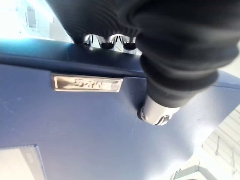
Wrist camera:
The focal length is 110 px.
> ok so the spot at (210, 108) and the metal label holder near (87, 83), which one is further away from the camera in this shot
spot at (210, 108)
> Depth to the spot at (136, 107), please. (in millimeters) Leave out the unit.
107
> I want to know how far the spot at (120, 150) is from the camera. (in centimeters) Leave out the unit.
13.5
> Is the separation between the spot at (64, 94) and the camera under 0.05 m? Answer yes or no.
No
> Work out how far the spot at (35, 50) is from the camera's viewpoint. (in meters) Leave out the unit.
0.072
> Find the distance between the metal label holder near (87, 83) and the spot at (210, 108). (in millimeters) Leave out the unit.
153
